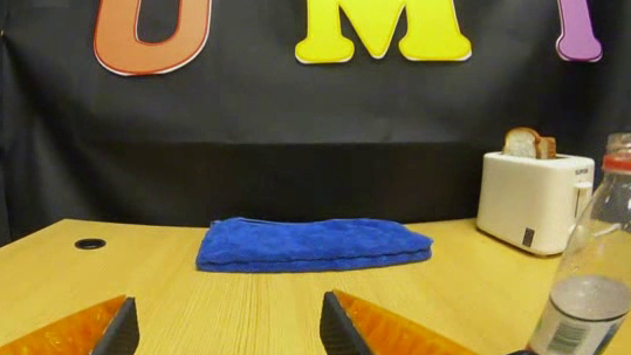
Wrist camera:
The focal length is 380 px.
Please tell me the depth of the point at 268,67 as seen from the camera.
Estimated at 25.3 inches.

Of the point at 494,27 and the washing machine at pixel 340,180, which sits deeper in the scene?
I'd need a view that shows the washing machine, and this one doesn't.

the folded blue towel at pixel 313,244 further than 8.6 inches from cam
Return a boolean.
True

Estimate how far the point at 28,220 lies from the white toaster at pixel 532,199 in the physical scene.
Just about 38.6 inches.

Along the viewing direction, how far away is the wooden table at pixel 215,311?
The wooden table at pixel 215,311 sits about 14.4 inches away.

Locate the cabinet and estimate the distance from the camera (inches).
I can't spot any cabinet.

